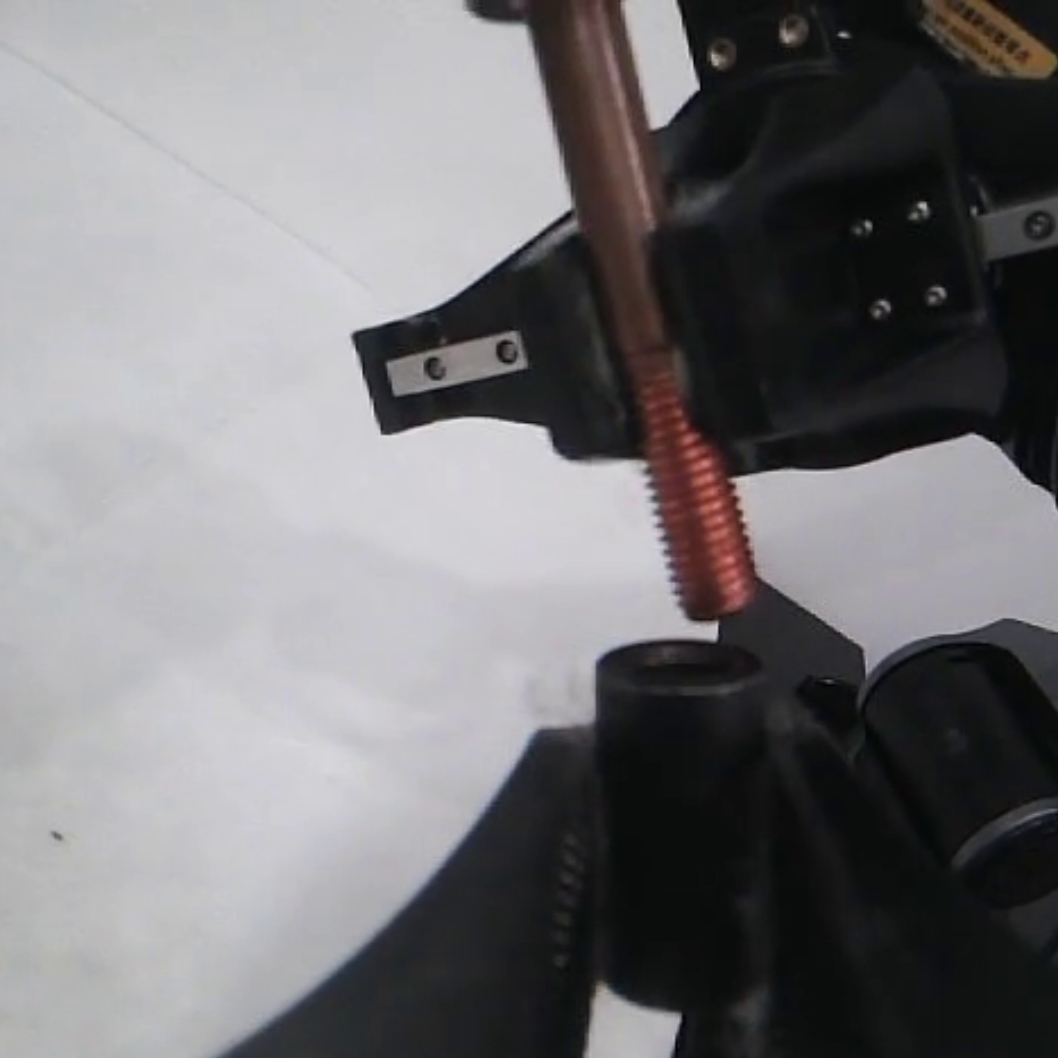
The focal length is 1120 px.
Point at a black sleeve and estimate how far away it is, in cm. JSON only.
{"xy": [676, 773], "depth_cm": 10.3}
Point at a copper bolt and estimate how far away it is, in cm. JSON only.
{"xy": [621, 272], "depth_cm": 14.9}
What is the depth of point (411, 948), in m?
0.076
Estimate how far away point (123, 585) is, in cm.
42.4
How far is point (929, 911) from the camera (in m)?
0.080
